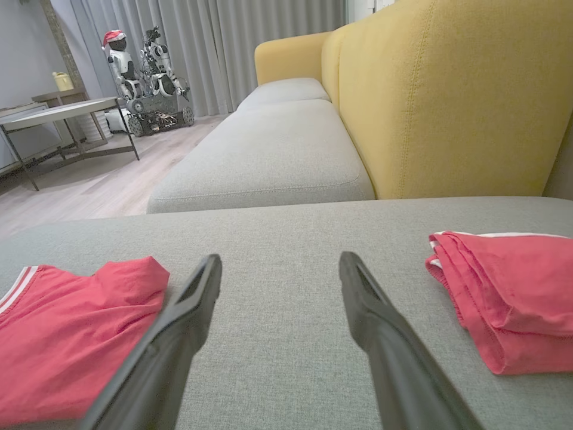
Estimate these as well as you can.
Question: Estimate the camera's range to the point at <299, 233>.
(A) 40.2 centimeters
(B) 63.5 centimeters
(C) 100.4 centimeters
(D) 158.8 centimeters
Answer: A

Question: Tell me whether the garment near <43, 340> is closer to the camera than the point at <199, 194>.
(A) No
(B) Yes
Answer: B

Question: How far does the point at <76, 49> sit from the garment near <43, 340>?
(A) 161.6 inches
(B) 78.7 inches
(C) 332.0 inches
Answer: A

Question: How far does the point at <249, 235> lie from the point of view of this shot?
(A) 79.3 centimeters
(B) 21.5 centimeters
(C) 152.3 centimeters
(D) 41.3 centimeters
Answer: D

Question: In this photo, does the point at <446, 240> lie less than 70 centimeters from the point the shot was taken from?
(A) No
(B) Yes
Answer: B

